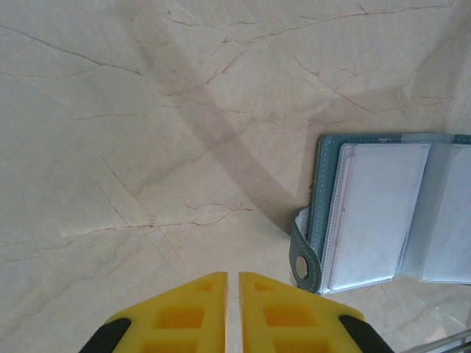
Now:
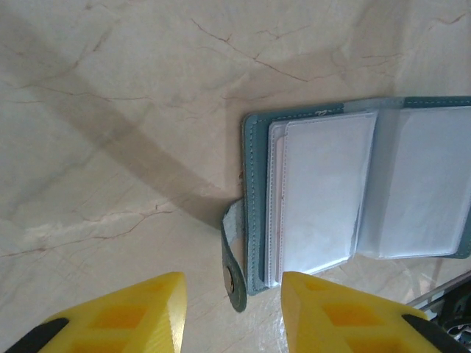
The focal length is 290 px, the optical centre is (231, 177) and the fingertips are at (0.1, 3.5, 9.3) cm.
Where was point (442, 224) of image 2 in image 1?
out of view
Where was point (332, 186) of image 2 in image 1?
[385, 206]
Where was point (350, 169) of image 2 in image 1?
[403, 192]
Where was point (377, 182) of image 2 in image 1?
[425, 208]
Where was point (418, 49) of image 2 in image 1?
[467, 95]
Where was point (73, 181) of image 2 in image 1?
[185, 172]
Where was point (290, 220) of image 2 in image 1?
[347, 232]
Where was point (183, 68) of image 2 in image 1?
[281, 92]
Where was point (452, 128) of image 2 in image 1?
out of view
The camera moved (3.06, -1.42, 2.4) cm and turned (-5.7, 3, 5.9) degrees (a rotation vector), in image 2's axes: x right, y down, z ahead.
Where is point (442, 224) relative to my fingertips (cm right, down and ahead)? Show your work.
Same point in image 1: out of view, so can't triangulate
Depth ≈ 17.7 cm
Right of the camera ≈ 13.1 cm
Down from the camera ≈ 2.9 cm
Offset = (right, down, depth) - fingertips = (13.1, 2.9, 17.7) - (0.1, 3.5, 9.3) = (13.0, -0.6, 8.4) cm
Would the fingertips close on that exact spot? no
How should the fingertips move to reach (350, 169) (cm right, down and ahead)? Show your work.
Same point in image 1: (403, 192)
Lens distortion: small
With the camera's turn undone = (403, 192) rotated by (5.7, -3, -5.9) degrees = (383, 147)
Disparity in x = 383 - 350 = 33 px
Pixels from centre = 383 - 231 = 152 px
Depth = (focal length * move right - pixels from centre * move ahead) / disparity = (290 * 3.06 - 152 * 2.4) / 33 = (887.4 - 364.8) / 33 = 522.6 / 33 = 15.8 cm
Right of the camera = (x - centre x) * depth / focal length = (350 - 231) * 15.8 / 290 = 6.5 cm
Down from the camera = (y - centre y) * depth / focal length = (169 - 177) * 15.8 / 290 = -0.4 cm
Offset = (right, down, depth) - fingertips = (6.5, -0.4, 15.8) - (0.1, 3.5, 9.3) = (6.4, -3.9, 6.5) cm
Would the fingertips close on that exact spot? no
